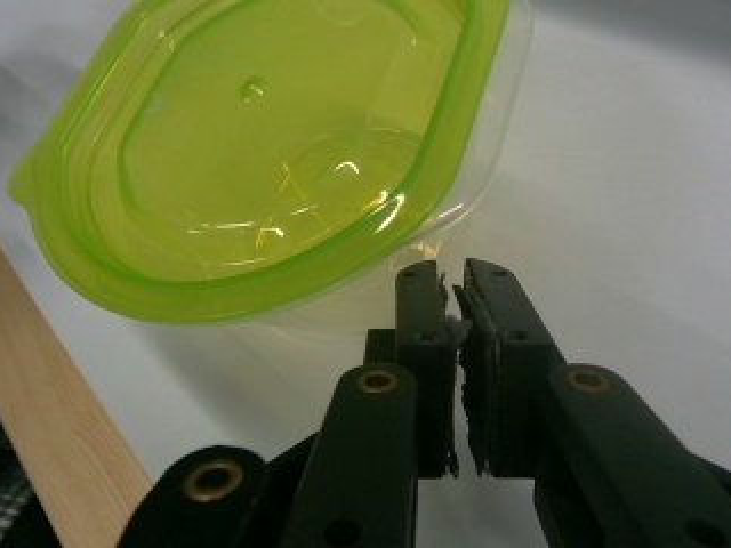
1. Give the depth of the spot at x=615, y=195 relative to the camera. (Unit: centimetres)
13.1 cm.
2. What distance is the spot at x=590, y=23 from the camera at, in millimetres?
155 mm.
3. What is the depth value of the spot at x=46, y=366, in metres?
0.204 m.
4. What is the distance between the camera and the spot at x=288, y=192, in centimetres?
17.0 cm.
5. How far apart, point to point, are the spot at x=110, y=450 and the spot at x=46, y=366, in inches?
2.1 in.
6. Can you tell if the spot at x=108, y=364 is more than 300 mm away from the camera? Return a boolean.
False
